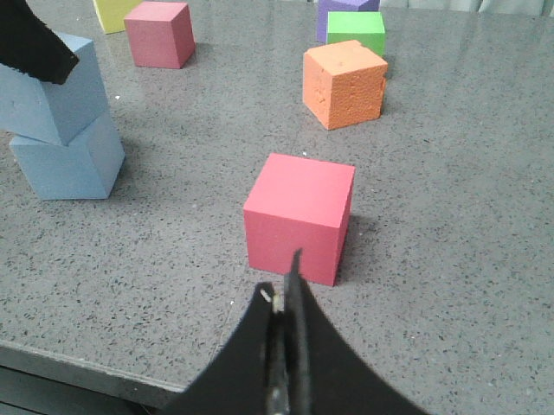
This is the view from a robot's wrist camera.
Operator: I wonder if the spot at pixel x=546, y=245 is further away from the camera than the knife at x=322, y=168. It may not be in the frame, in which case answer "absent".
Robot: absent
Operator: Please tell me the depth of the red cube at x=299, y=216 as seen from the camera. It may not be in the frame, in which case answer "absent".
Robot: 25.9 cm
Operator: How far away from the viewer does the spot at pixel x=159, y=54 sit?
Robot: 52.6 cm
